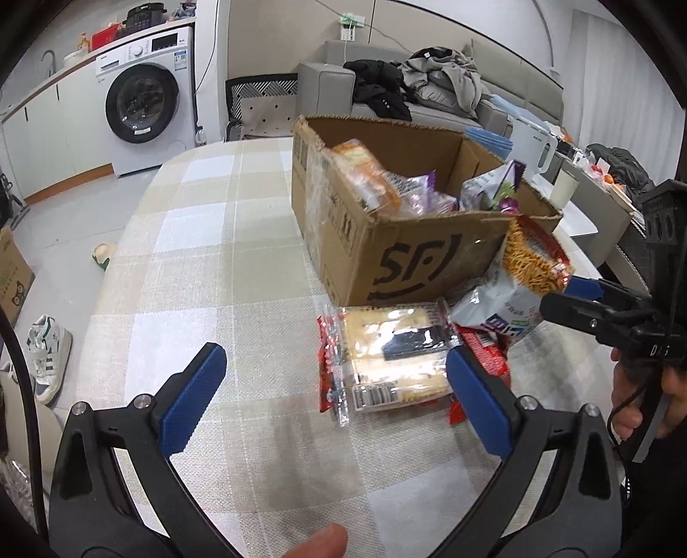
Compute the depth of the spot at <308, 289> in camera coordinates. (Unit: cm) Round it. The distance from the camera to the spot at <308, 289> is 23 cm.
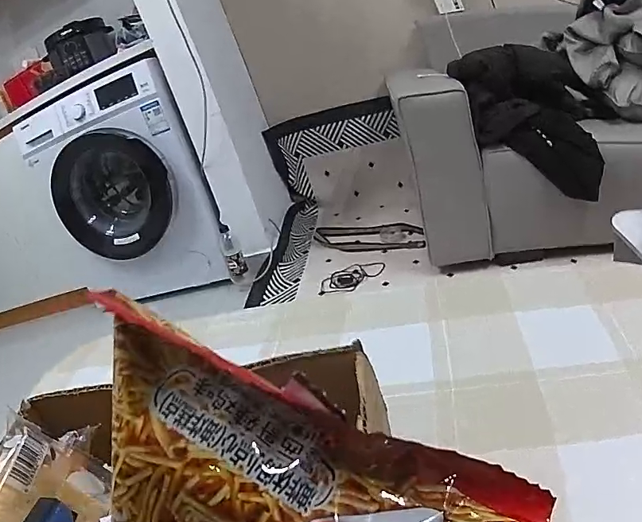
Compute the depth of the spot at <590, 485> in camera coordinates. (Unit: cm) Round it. The distance from the camera to the spot at <590, 485> is 22 cm.
